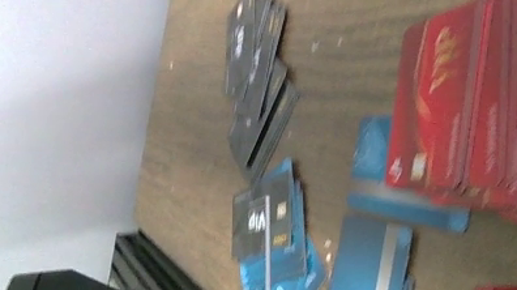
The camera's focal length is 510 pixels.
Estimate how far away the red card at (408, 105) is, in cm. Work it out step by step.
Actual span ≈ 8.6 cm
Edges: (399, 185), (419, 23)
Span in pixels = sqrt((419 - 399)^2 + (185 - 23)^2) = 163 px
Distance = focal length * actual span / span in pixels = 510 * 8.6 / 163 = 26.9 cm
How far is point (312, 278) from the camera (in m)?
0.326
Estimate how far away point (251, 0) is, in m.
0.438
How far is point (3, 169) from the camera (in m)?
0.658
